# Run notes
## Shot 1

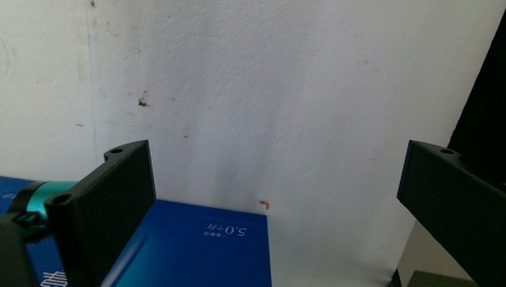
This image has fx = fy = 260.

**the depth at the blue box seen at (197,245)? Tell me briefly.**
Its depth is about 7 inches.

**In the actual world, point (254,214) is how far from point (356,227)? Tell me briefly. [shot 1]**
I get 4 inches.

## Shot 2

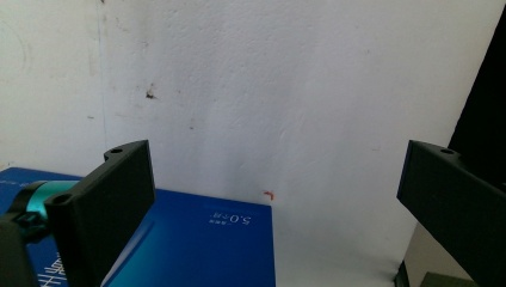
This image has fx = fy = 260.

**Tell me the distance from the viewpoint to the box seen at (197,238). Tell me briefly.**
Estimated at 7 inches.

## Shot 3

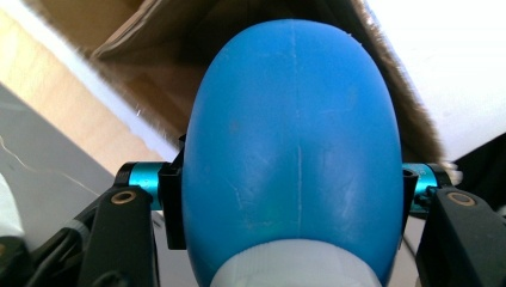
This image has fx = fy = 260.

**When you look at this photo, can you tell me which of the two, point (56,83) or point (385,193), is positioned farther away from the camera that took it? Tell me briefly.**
Point (56,83) is more distant.

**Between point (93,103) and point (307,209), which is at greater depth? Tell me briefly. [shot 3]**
My answer is point (93,103).

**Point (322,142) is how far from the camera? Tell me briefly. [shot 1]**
That's 9 inches.

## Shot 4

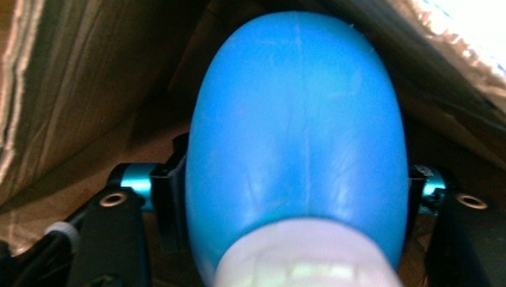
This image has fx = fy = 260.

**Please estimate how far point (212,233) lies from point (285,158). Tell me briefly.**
Best guess: 1 inch.

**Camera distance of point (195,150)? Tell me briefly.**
3 inches, roughly.

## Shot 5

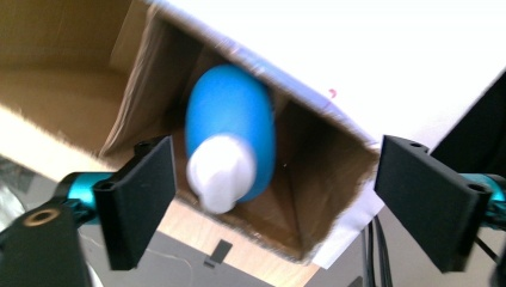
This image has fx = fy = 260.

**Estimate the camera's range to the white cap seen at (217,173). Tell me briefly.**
Looks like 5 inches.

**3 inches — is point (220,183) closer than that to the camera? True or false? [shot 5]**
False

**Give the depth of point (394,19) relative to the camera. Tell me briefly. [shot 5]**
11 inches from the camera.

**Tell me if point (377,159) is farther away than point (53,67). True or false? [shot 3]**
False

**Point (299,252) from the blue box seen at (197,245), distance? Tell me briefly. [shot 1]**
roughly 4 inches

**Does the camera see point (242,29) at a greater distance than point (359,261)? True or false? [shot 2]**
False

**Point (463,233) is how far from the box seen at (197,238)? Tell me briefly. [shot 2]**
Close to 6 inches.

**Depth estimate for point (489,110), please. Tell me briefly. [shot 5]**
I'd say 15 inches.

